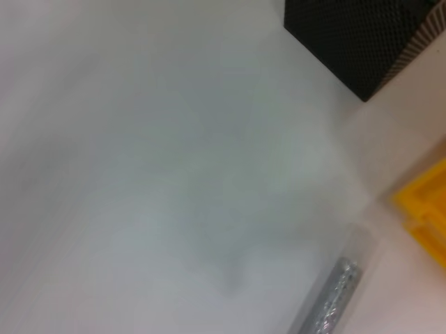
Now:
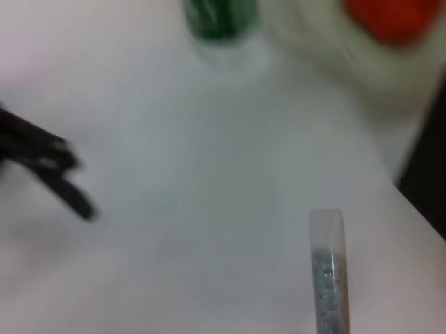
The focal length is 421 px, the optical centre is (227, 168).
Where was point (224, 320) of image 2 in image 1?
[145, 209]
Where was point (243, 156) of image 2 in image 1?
[137, 39]
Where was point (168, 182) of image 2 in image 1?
[62, 82]
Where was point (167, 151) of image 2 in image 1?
[54, 46]
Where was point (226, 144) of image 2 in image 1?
[117, 27]
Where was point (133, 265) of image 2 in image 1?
[46, 174]
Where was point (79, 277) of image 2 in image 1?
out of view
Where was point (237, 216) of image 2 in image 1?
[142, 105]
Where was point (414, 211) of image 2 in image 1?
[317, 69]
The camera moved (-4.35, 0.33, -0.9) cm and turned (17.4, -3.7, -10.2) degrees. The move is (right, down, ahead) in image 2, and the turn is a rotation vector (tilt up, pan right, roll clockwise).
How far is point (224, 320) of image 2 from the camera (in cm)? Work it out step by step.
In image 1: (145, 209)
Lens distortion: small
With the camera's turn undone = (145, 209) rotated by (-17.4, 3.7, 10.2) degrees = (150, 330)
Disparity in x = 150 - 224 = -74 px
Pixels from centre = 150 - 227 = -77 px
Depth = (focal length · move right - pixels from centre · move ahead) / disparity = (421 · (-4.35) - (-77) · (-0.9)) / (-74) = (-1831.35 - 69.3) / (-74) = -1900.65 / (-74) = 25.7 cm
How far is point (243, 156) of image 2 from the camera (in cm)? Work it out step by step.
In image 1: (137, 39)
Lens distortion: small
With the camera's turn undone = (137, 39) rotated by (-17.4, 3.7, 10.2) degrees = (181, 160)
Disparity in x = 181 - 243 = -62 px
Pixels from centre = 181 - 227 = -46 px
Depth = (focal length · move right - pixels from centre · move ahead) / disparity = (421 · (-4.35) - (-46) · (-0.9)) / (-62) = (-1831.35 - 41.4) / (-62) = -1872.75 / (-62) = 30.2 cm
